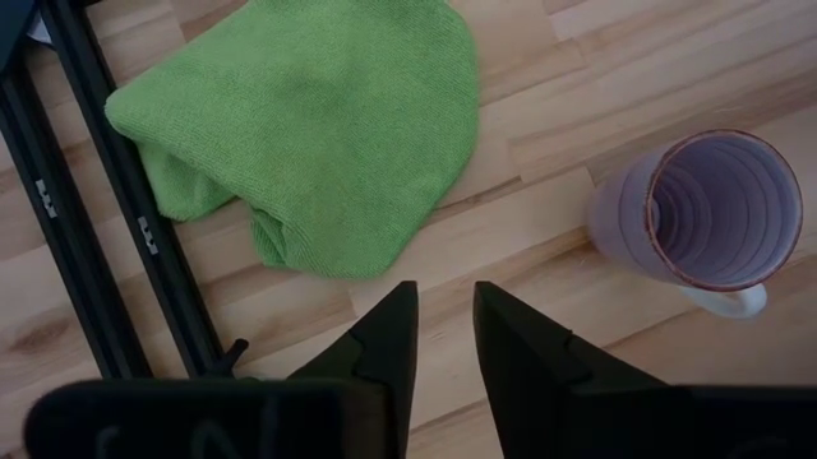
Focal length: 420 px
Your fingertips get to the green cloth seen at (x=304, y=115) if you move the hand 83 millimeters left, 35 millimeters up and 193 millimeters forward.
The TCP must translate sideways to align with the purple mug, by 182 millimeters right.
The forward offset of the purple mug from the gripper's fingertips along the gripper's pointing direction is 170 millimeters.
